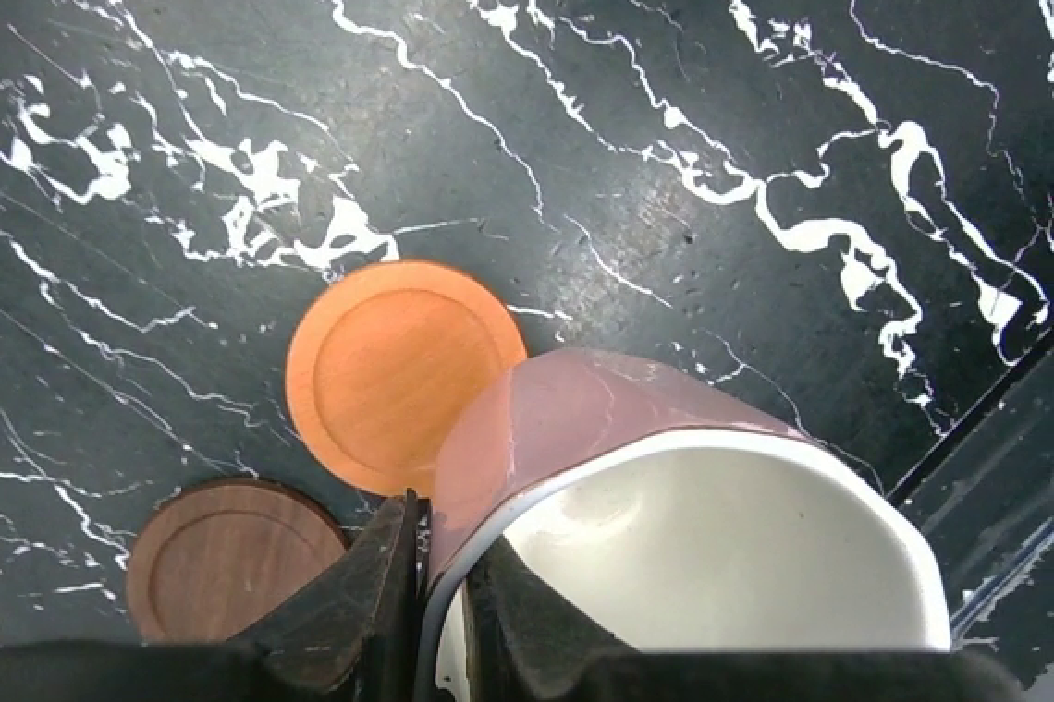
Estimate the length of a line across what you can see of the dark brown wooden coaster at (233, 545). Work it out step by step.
Physical size ≈ 8.4 cm
Edge pixels: (131, 615), (307, 498)
Size in the image = √((307 - 131)² + (615 - 498)²) = 211 px
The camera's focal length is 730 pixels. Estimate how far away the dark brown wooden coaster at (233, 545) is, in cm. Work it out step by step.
Depth = focal length · physical size / size in the image = 730 · 8.4 / 211 = 29.1 cm
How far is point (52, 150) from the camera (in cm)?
24.4
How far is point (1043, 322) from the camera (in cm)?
29.0
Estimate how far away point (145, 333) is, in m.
0.261
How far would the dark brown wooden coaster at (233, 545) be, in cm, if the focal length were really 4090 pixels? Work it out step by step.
Depth = focal length · physical size / size in the image = 4090 · 8.4 / 211 = 162.8 cm
